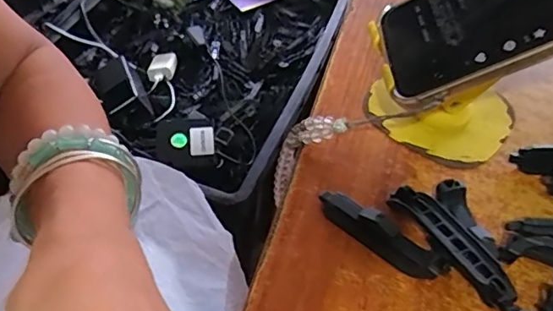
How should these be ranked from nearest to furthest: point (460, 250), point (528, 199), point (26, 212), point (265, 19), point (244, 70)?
point (26, 212)
point (460, 250)
point (528, 199)
point (244, 70)
point (265, 19)

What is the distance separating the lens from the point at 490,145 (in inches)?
13.22

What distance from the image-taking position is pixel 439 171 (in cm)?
32.1

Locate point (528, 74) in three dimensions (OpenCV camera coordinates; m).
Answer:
(0.185, -0.059, 0.386)

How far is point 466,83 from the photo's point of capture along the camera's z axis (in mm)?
275

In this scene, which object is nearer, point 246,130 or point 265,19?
point 246,130

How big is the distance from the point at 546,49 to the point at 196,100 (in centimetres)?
63.2

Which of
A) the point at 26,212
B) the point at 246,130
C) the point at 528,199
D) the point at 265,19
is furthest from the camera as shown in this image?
the point at 265,19

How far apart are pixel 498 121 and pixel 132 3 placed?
0.743m

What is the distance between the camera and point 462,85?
277mm

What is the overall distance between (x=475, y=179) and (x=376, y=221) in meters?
0.085

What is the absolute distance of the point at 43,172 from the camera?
0.749ft

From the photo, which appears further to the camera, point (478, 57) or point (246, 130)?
point (246, 130)

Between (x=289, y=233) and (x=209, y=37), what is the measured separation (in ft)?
2.354

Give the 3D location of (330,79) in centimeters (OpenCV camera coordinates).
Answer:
(3.8, -5.4, 36.9)

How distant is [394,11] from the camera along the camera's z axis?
12.79 inches

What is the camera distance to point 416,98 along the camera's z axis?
0.286 metres

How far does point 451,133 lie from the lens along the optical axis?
0.337 meters

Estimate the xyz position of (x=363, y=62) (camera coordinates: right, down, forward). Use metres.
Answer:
(0.064, -0.069, 0.387)

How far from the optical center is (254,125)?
0.788 m

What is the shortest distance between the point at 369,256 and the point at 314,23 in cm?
76.8

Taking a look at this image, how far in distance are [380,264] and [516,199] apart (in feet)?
0.326
